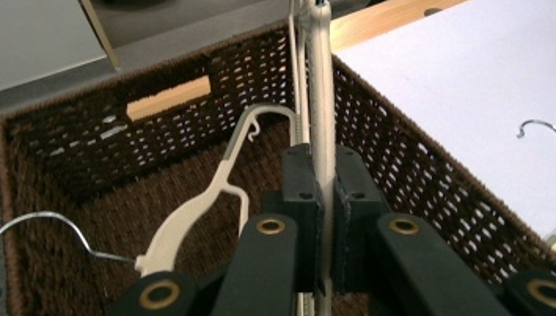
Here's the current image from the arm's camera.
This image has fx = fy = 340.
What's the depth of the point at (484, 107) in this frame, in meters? Approximately 0.425 meters.
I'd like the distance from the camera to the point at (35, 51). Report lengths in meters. Approximately 1.199 meters.
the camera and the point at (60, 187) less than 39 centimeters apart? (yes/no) Yes.
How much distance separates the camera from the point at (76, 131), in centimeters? Approximately 28.6 centimeters.
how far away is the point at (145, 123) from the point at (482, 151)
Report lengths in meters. Approximately 0.364 meters.
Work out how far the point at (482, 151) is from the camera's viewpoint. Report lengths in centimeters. Approximately 38.3 centimeters.
